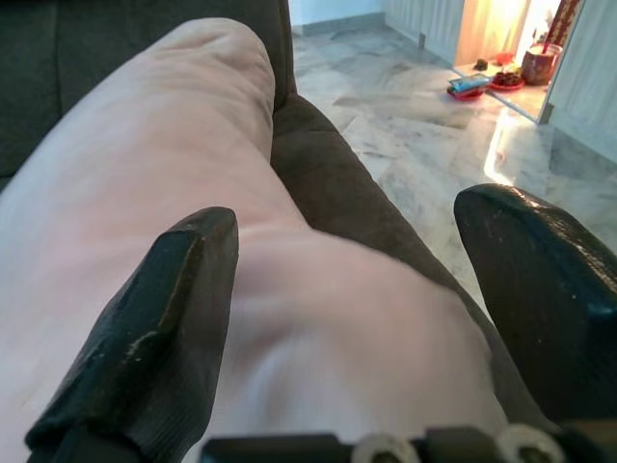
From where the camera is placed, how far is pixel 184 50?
30.3 centimetres

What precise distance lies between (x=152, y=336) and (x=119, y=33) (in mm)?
528

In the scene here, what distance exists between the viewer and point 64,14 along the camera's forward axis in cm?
46.5

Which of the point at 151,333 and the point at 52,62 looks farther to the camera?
the point at 52,62

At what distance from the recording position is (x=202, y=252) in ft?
0.236

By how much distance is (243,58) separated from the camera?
0.314m

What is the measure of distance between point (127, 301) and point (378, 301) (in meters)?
0.070

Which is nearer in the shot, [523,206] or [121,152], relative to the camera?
[523,206]

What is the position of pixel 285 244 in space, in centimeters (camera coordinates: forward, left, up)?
(12.5, 0.7, -0.7)

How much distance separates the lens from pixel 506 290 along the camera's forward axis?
8.1 centimetres

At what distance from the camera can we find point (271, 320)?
9.9 cm

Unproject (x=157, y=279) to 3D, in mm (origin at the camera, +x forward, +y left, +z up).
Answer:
(65, 25, -10)

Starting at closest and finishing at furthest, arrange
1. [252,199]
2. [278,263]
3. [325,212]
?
[278,263], [252,199], [325,212]

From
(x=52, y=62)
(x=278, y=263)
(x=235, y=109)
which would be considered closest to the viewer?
(x=278, y=263)

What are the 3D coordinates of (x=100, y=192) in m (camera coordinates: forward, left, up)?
(0.163, 0.088, 0.013)

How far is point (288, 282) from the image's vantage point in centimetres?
10.9

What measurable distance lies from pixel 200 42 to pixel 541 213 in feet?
1.011

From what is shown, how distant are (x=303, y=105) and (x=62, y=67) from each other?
32.1cm

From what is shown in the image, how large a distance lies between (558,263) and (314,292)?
2.35 inches

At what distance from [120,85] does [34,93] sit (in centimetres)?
30.0

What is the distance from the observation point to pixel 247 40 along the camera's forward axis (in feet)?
1.068

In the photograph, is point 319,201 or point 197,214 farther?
point 319,201

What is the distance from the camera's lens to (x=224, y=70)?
0.972 feet
